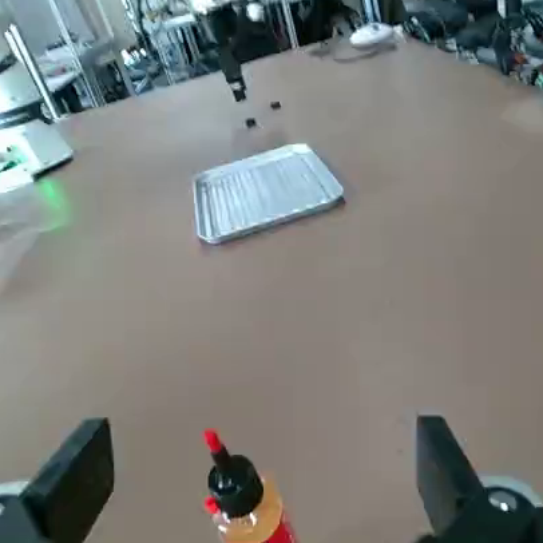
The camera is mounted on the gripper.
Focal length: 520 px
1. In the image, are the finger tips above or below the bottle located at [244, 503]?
Above
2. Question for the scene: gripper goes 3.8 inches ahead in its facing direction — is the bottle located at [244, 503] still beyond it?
Nope
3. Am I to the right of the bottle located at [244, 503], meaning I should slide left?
Yep
